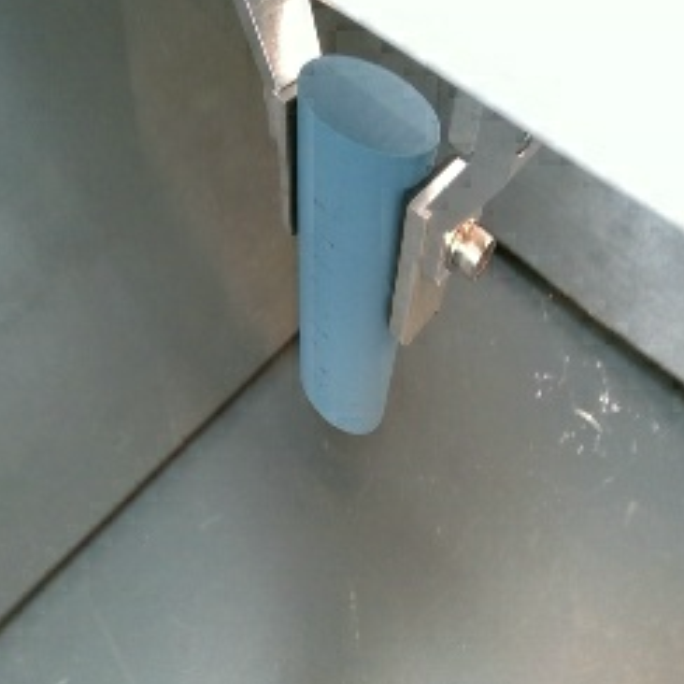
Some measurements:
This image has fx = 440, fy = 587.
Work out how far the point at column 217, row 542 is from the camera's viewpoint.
Its depth is about 18.7 cm.
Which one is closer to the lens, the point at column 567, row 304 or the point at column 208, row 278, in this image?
I'd say the point at column 208, row 278.
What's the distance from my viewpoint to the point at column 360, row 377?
I'd say 16.0 cm.
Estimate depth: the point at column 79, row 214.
The point at column 79, row 214 sits about 17.1 cm away.
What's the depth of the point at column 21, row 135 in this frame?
It's about 15.9 cm away.
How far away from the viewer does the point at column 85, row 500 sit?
17.6 cm.
